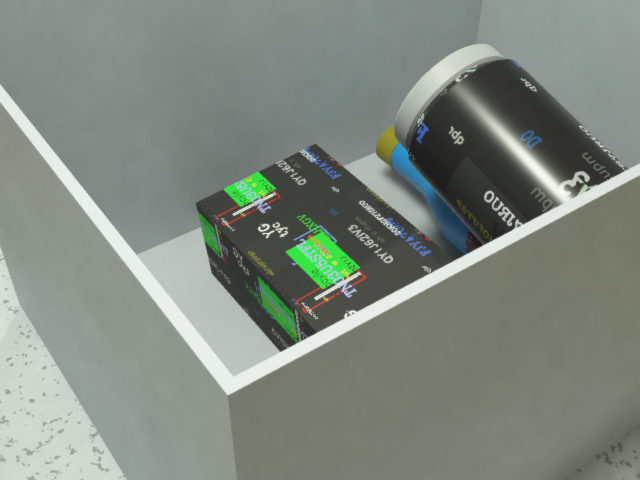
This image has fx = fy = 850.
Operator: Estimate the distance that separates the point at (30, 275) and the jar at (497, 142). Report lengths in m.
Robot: 0.26 m
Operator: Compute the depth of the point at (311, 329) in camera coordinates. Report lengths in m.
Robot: 0.46 m
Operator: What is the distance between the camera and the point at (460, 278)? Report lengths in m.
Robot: 0.27 m
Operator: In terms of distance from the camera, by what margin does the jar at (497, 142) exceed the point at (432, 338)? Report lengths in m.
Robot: 0.16 m
